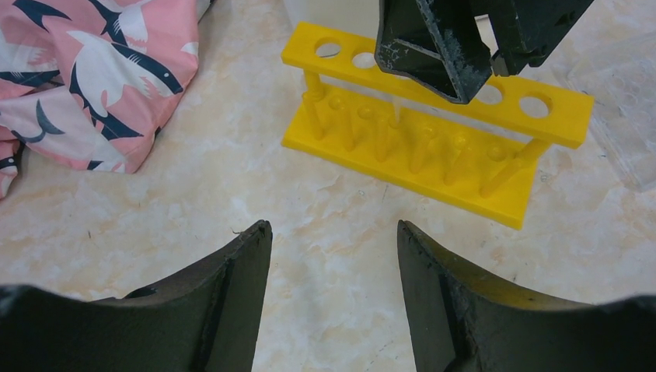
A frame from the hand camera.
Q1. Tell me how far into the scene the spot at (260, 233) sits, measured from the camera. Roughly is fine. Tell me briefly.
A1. 127 mm, roughly.

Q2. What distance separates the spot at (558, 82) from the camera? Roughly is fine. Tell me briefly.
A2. Looks like 335 mm.

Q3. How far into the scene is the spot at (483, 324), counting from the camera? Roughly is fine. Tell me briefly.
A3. That's 65 mm.

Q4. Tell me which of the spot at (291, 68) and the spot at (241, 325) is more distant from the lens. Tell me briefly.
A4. The spot at (291, 68), by depth.

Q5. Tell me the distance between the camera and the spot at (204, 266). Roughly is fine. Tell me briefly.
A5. Roughly 94 mm from the viewpoint.

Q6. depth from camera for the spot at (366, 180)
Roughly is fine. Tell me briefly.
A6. The camera is 322 mm from the spot at (366, 180).

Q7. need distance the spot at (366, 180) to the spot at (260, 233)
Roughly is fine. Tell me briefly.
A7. About 206 mm, straight-line.

